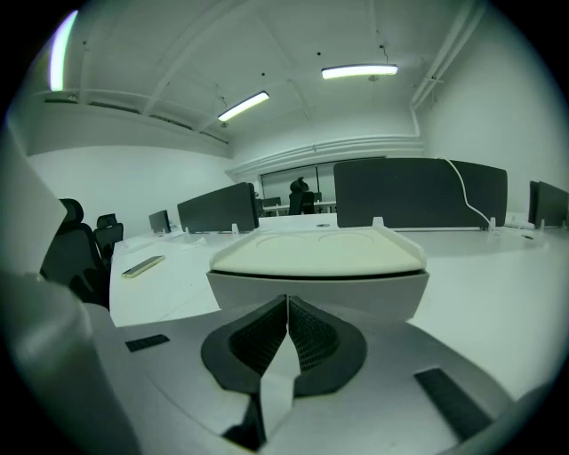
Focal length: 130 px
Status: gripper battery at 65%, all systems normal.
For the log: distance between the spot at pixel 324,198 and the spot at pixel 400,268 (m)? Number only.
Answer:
3.6
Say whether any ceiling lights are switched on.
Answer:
Yes, they are lit.
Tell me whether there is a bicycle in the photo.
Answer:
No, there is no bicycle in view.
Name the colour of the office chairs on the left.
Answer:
The chairs on the left are black.
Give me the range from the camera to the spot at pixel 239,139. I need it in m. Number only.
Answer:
3.6
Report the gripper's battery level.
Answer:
The gripper battery is at 65%.
